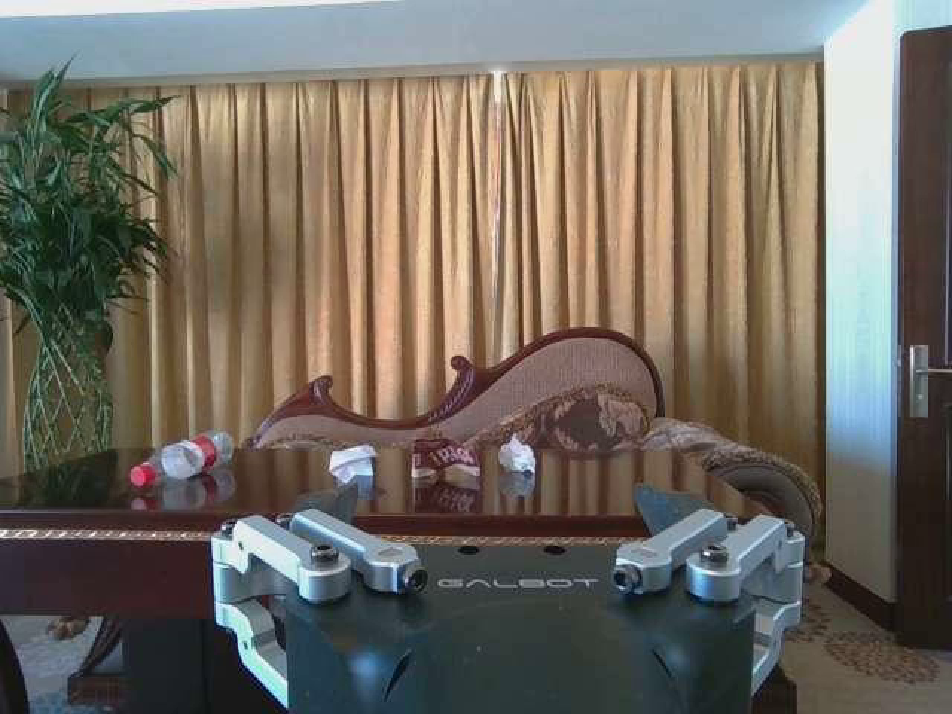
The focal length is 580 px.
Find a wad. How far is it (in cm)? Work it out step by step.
Position in the image: (353, 463)
Edges: (329, 468), (372, 460)
Size in the image = √((372 − 329)² + (468 − 460)²) = 44 px
Physical size ≈ 7.4 cm
Depth = focal length × physical size ÷ size in the image = 580 × 7.4 ÷ 44 = 97.5 cm
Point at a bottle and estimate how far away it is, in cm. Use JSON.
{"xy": [180, 460], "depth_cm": 93.7}
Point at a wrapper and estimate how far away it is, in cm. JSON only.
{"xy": [442, 457], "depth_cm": 95.3}
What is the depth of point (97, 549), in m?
0.79
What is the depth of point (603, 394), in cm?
208.2
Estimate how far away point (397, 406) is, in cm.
291.6
